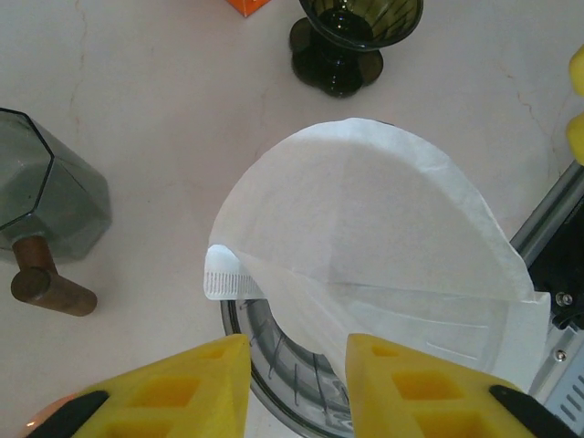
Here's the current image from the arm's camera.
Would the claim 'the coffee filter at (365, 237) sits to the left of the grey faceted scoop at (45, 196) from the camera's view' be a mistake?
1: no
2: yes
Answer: 2
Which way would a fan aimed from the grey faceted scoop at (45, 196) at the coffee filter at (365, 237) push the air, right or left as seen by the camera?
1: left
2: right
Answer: 2
